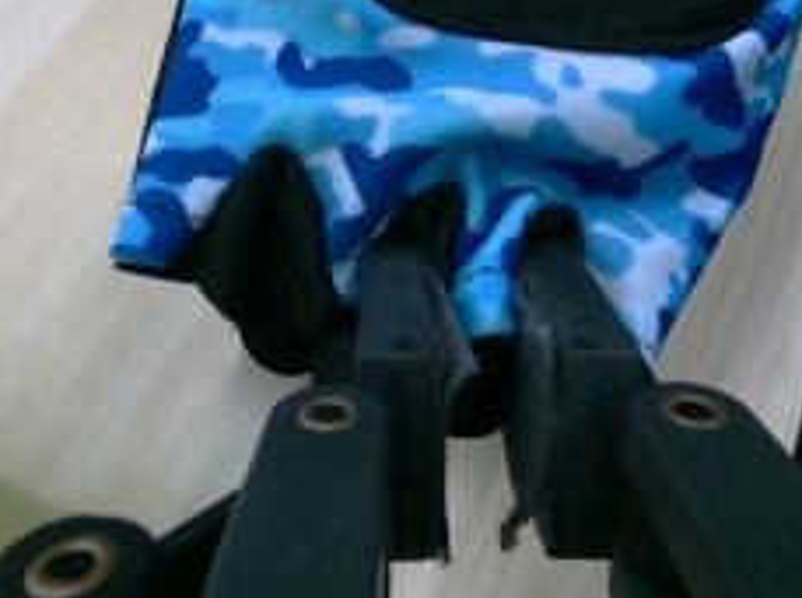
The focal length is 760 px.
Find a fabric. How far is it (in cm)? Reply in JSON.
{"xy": [369, 71], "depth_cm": 8.6}
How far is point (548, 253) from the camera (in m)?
0.089
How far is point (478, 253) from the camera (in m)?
0.089
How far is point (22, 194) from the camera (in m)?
0.174
